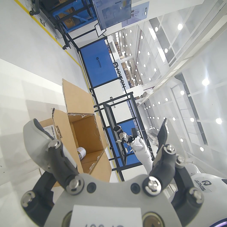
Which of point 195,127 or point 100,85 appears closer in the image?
point 100,85

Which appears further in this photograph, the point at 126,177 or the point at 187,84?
the point at 187,84

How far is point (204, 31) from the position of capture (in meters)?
2.960

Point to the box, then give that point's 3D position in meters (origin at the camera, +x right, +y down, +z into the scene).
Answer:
[83, 129], at (-0.190, 0.097, 0.640)

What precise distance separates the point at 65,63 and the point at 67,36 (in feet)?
3.562

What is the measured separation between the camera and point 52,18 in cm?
204.9

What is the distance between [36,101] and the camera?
431 millimetres

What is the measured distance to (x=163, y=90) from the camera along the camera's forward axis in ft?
18.480

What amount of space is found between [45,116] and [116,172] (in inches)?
133.37

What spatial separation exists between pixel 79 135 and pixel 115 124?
2.861 ft

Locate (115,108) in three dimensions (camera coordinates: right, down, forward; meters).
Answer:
(0.082, -0.146, 3.454)

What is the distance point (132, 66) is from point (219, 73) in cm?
380.2

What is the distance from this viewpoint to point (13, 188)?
0.243 m

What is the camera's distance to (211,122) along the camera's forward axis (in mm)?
3910

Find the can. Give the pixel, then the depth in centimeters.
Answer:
(82,152), 53.6 centimeters

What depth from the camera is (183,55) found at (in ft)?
12.423

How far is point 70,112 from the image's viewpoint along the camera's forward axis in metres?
0.354

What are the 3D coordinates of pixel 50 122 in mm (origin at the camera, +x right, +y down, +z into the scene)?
(-206, 29, 330)

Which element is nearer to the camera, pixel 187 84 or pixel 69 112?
pixel 69 112
